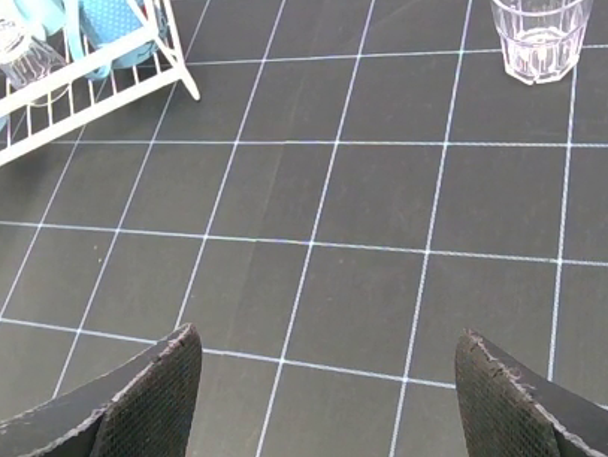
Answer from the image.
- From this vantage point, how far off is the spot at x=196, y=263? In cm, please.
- 55.5cm
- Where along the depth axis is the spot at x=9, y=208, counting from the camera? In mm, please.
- 676mm
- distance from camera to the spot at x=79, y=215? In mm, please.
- 635mm
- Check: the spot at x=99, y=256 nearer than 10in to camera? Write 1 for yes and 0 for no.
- 0
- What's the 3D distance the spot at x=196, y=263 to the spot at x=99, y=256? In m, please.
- 0.114m
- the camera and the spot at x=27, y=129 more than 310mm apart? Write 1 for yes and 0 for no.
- 1
